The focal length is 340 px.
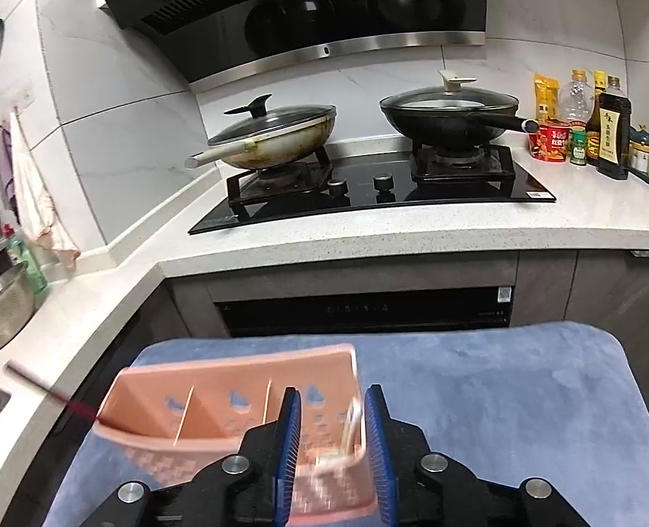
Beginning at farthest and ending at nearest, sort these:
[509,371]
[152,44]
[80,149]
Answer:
[152,44]
[80,149]
[509,371]

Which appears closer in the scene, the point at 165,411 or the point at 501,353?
the point at 165,411

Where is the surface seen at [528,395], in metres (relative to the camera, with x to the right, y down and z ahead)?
(0.209, 0.128, 0.291)

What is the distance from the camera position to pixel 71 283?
0.702m

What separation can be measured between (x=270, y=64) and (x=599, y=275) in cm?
98.6

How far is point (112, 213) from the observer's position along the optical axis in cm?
69.4

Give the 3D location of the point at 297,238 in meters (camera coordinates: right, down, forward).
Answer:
(-0.046, -0.043, 0.587)

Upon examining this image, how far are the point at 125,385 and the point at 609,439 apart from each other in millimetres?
441

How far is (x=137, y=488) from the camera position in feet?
0.195

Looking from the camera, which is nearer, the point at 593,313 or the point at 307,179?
the point at 593,313

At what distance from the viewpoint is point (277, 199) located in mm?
778

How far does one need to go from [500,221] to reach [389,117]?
0.367m

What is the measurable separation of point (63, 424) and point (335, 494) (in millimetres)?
444

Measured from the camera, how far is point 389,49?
0.872 m

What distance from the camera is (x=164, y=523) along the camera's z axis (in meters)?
0.057

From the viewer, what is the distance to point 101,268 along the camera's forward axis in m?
0.692

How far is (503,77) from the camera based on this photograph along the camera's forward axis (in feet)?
2.743

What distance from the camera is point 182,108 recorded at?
0.972 meters

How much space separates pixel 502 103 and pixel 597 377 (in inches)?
23.03

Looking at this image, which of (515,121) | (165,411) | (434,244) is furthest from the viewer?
(434,244)

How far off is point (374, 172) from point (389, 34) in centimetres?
41.7

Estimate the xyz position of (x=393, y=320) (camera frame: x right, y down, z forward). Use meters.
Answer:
(0.130, 0.106, 0.641)

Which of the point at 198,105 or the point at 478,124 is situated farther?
the point at 198,105
